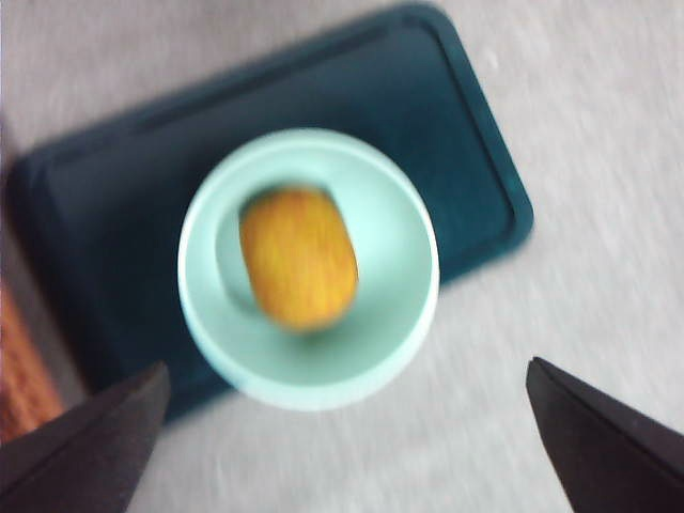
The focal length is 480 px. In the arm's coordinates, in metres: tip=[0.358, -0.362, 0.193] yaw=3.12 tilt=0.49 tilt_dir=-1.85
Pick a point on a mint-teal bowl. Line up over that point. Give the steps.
Mint-teal bowl: at (322, 378)
Spot straight below the gripper: (316, 340)
Offset right in the image ≈ 0.001 m
Offset up in the image ≈ -0.017 m
Image right, in the arm's axes = (cos(yaw), sin(yaw)) = (cos(3.12), sin(3.12)) = (-1.000, 0.022)
Image up, in the arm's axes = (-sin(yaw), cos(yaw)) = (-0.022, -1.000)
Move = offset right × image right + offset up × image up = 0.001 × (-1.000, 0.022) + (-0.017) × (-0.022, -1.000) = (-0.001, 0.017) m
Goal = tip + move = (0.358, -0.362) + (-0.001, 0.017) = (0.357, -0.345) m
Length of the move = √((-0.001)² + 0.017²) = 0.017 m
Lined up already (within 0.02 m)? 0.017 < 0.02, so yes
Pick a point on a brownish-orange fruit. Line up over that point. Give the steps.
Brownish-orange fruit: at (297, 257)
Spot straight below the gripper: (316, 340)
Offset right in the image ≈ -0.011 m
Offset up in the image ≈ 0.043 m
Image right, in the arm's axes = (cos(yaw), sin(yaw)) = (cos(3.12), sin(3.12)) = (-1.000, 0.022)
Image up, in the arm's axes = (-sin(yaw), cos(yaw)) = (-0.022, -1.000)
Move = offset right × image right + offset up × image up = -0.011 × (-1.000, 0.022) + 0.043 × (-0.022, -1.000) = (0.010, -0.043) m
Goal = tip + move = (0.358, -0.362) + (0.010, -0.043) = (0.368, -0.405) m
Length of the move = √(0.010² + (-0.043)²) = 0.044 m
Lined up already (within 0.02 m)? 0.044 ≥ 0.02, so no
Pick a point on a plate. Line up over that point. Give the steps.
Plate: at (428, 128)
Spot straight below the gripper: (316, 340)
Offset right in the image ≈ 0.069 m
Offset up in the image ≈ 0.128 m
Image right, in the arm's axes = (cos(yaw), sin(yaw)) = (cos(3.12), sin(3.12)) = (-1.000, 0.022)
Image up, in the arm's axes = (-sin(yaw), cos(yaw)) = (-0.022, -1.000)
Move = offset right × image right + offset up × image up = 0.069 × (-1.000, 0.022) + 0.128 × (-0.022, -1.000) = (-0.072, -0.126) m
Goal = tip + move = (0.358, -0.362) + (-0.072, -0.126) = (0.286, -0.488) m
Length of the move = √((-0.072)² + (-0.126)²) = 0.145 m
Lined up already (within 0.02 m)? 0.145 ≥ 0.02, so no
